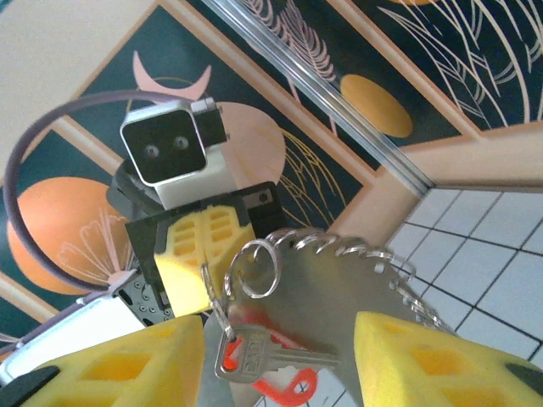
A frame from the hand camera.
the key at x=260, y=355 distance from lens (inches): 5
